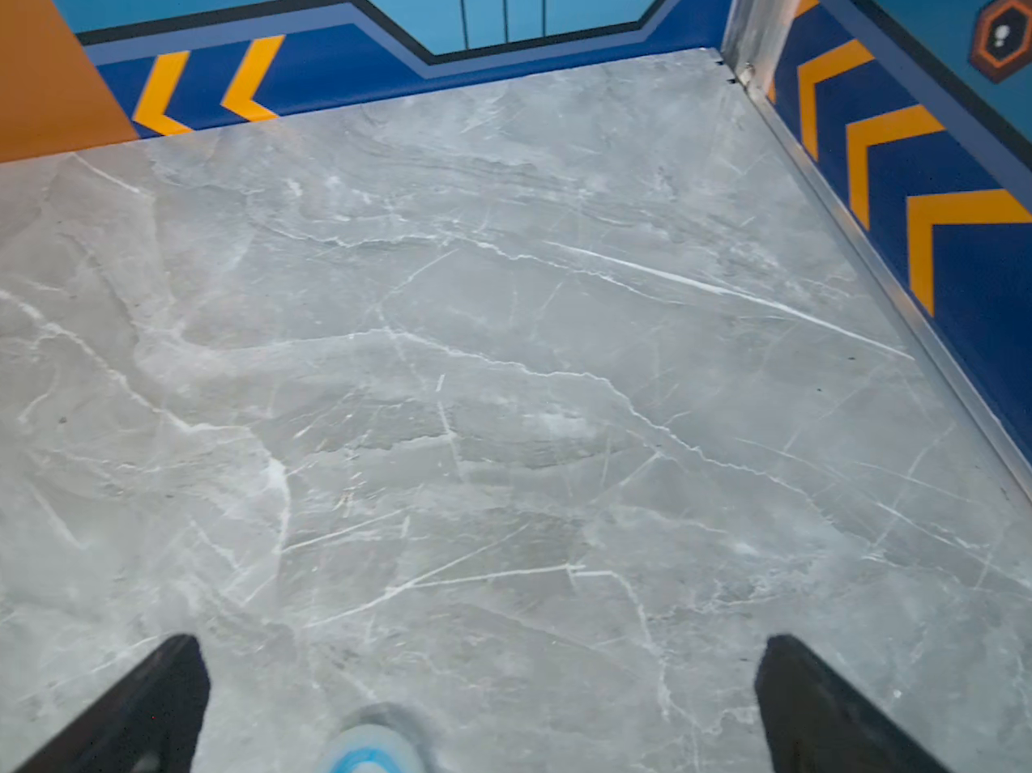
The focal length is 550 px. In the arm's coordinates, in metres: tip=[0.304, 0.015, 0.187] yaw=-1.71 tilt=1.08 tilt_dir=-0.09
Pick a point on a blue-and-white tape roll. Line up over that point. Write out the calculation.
Blue-and-white tape roll: pixel (369, 746)
Spot straight below the gripper: (519, 719)
Error right in the image ≈ -0.064 m
Error up in the image ≈ -0.009 m
Image right, in the arm's axes = (cos(yaw), sin(yaw)) = (cos(-1.71), sin(-1.71)) = (-0.139, -0.990)
Image up, in the arm's axes = (-sin(yaw), cos(yaw)) = (0.990, -0.139)
Move = error right · image right + error up · image up = -0.064 · (-0.139, -0.990) + (-0.009) · (0.990, -0.139) = (0.000, 0.065) m
Goal = tip + move = (0.304, 0.015) + (0.000, 0.065) = (0.304, 0.080) m
Length of the move = √(0.000² + 0.065²) = 0.065 m
Already lined up (within 0.02 m)? 0.065 ≥ 0.02, so no
